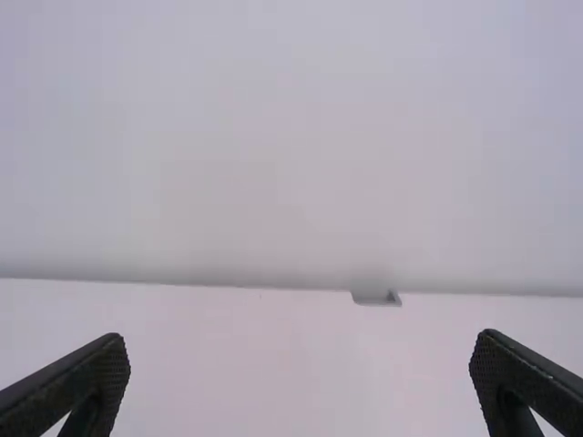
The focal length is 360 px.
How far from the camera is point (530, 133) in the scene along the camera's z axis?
450 mm

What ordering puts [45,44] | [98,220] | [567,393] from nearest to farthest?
1. [567,393]
2. [45,44]
3. [98,220]

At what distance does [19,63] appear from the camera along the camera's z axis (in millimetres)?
382

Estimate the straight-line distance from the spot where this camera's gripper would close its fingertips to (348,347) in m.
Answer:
0.321

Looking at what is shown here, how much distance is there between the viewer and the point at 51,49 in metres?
0.379

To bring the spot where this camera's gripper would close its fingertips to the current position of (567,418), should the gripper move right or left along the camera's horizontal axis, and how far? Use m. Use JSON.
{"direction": "right", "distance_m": 0.047}

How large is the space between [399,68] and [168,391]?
1.361ft

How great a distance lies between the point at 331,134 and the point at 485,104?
19.2 cm

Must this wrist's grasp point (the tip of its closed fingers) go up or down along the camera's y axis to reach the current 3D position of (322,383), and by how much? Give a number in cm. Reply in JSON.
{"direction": "down", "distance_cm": 12.3}

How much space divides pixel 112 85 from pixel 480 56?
0.423 meters

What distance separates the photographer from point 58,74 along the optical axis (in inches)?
15.30

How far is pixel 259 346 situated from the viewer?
1.254 ft

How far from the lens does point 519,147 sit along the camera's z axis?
0.456 metres

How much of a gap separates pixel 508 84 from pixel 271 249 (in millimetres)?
360

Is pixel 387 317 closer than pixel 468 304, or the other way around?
pixel 387 317

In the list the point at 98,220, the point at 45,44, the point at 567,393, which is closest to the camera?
the point at 567,393

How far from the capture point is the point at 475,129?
443mm

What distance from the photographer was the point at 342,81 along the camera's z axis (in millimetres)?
411

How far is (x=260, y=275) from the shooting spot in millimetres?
504

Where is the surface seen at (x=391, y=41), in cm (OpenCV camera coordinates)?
(10.3, -20.3, 39.8)

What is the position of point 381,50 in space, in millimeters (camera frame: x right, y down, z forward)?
(93, -194, 400)

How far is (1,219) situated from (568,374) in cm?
57.2

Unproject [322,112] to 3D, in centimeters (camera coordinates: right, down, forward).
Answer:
(2.8, -13.0, 42.3)

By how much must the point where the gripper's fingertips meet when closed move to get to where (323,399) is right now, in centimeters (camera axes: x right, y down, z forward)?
(2.2, 12.9, 23.2)

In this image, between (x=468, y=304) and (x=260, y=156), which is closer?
(x=260, y=156)

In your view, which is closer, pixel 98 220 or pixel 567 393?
pixel 567 393

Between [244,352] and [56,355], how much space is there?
0.181m
